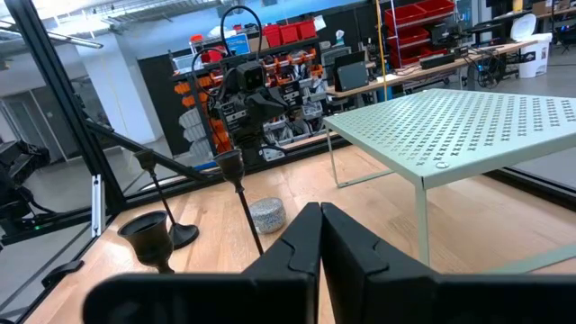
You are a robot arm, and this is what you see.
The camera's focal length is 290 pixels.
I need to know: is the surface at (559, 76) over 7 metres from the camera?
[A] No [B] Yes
A
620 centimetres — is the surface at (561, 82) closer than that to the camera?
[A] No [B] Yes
B
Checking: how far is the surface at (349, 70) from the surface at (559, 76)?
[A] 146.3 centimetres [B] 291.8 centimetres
B
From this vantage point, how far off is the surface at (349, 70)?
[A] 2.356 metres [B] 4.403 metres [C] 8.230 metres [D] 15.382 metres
A
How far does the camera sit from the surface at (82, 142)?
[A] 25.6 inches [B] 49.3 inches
A
